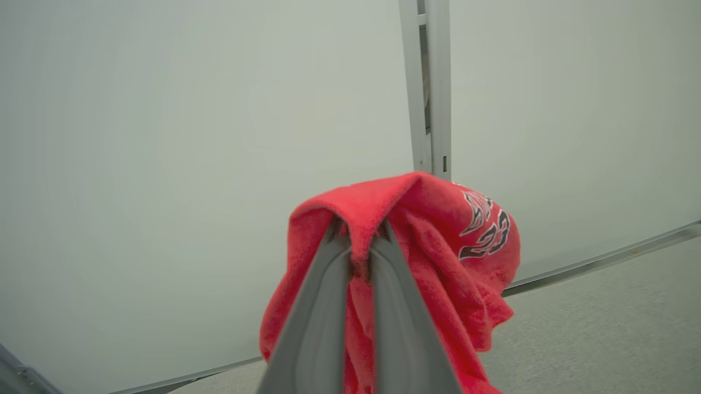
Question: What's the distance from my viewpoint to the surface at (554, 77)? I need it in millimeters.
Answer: About 498 millimeters

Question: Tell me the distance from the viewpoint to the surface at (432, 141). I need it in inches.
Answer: About 20.4 inches

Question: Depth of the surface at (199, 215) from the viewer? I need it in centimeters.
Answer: About 51.0 centimeters

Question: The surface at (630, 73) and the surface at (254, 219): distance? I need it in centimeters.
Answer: About 82.0 centimeters

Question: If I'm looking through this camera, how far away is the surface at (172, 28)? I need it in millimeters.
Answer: About 392 millimeters

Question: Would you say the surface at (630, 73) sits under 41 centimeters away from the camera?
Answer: No

